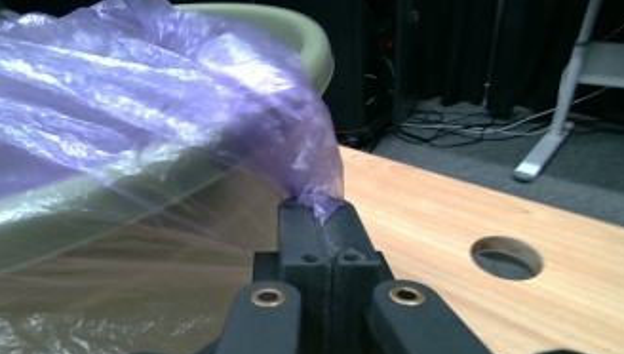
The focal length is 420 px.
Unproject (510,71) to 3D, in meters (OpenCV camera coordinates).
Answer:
(0.844, -0.449, 1.861)

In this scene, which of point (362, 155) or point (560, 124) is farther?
point (560, 124)

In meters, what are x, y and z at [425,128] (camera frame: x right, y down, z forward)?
(0.504, -0.216, 1.924)

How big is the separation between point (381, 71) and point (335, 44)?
28.3 centimetres

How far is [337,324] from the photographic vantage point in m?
0.08

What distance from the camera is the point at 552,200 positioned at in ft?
4.72

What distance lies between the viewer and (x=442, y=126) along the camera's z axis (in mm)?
1911

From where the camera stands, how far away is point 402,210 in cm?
38.7

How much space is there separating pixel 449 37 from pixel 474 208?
179.9 cm

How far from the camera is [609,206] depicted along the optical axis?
1391mm

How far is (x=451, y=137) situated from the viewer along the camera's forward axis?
185.9cm

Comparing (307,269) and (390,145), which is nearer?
(307,269)

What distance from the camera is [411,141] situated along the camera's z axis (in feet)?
6.09

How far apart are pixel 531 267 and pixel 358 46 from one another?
1.34 meters

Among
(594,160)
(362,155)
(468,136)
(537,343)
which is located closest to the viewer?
(537,343)

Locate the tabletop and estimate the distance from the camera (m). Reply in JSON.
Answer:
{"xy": [598, 282], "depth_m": 0.302}

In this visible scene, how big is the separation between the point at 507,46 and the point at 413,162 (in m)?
0.65

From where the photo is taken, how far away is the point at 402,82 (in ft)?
5.22
